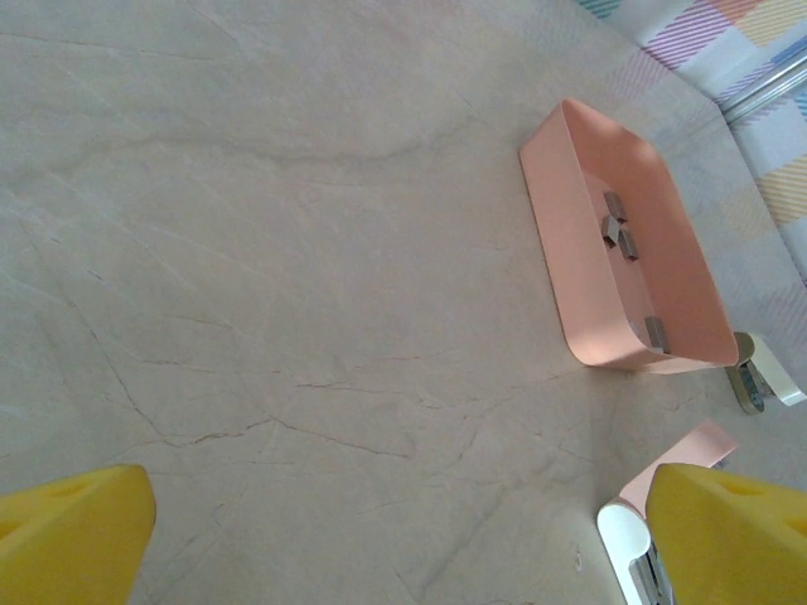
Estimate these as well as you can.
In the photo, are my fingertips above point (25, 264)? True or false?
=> False
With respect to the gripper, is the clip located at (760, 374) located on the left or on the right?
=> Right
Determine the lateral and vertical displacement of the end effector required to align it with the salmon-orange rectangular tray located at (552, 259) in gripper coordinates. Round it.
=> 0.10 m right, 0.04 m down
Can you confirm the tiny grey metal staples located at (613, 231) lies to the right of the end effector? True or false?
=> True
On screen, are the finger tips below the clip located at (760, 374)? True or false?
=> True
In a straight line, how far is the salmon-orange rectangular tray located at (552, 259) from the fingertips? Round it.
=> Around 0.25 m
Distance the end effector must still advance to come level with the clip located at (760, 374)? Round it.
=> Around 0.26 m
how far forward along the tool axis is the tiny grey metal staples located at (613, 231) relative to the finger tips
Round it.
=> Around 0.29 m
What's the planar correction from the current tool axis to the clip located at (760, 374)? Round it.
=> 0.29 m right, 0.15 m down
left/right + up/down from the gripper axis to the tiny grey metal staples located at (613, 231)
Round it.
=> 0.16 m right, 0.04 m down
